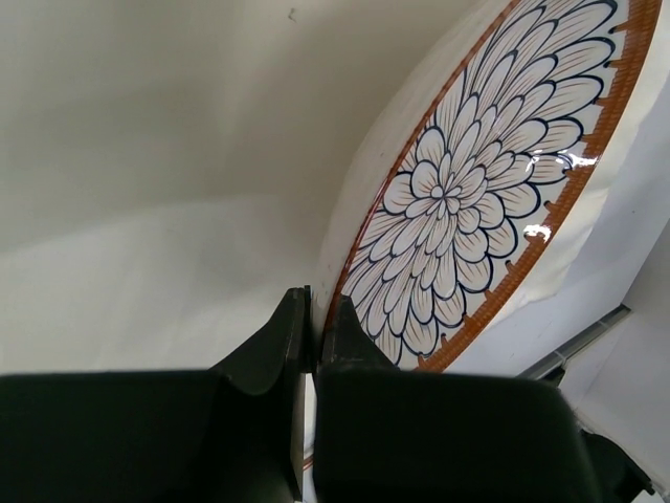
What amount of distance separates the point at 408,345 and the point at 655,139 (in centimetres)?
34.1

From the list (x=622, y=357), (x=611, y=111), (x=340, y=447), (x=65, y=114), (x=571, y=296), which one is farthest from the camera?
(x=622, y=357)

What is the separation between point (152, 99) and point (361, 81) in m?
0.080

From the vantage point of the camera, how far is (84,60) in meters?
0.113

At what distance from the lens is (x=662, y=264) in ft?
2.024

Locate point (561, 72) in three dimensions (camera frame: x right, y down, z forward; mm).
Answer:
(97, -78, 174)

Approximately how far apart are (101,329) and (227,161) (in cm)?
8.2

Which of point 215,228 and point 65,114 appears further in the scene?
point 215,228

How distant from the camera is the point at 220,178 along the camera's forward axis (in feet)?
0.502

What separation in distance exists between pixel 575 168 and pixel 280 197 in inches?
5.71

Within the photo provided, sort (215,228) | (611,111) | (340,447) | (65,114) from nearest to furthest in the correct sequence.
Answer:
(340,447), (65,114), (215,228), (611,111)

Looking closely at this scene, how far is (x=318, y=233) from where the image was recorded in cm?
19.1

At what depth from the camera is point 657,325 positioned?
652mm

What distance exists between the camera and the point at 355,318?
0.116 meters

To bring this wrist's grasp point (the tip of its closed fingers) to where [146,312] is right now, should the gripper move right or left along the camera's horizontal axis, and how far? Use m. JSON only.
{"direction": "left", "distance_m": 0.071}

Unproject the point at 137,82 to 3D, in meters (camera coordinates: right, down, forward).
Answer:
(-0.059, -0.052, 0.123)

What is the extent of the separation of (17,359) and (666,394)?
34.33 inches

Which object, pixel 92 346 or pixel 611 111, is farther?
pixel 611 111

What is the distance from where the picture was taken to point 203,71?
0.431ft

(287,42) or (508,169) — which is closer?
(287,42)

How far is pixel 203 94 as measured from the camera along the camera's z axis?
0.443 ft

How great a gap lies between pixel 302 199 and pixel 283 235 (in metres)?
0.018

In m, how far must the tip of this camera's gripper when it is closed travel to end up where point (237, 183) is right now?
0.055

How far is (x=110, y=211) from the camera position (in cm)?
13.8

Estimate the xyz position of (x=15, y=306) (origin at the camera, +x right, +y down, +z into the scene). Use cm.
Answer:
(-10.8, 1.7, 13.7)

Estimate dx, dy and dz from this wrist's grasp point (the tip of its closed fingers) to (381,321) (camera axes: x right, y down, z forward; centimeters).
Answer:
(2.7, 1.3, 3.7)

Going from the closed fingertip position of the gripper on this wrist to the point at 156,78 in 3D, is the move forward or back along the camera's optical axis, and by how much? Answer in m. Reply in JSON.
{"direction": "back", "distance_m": 0.025}
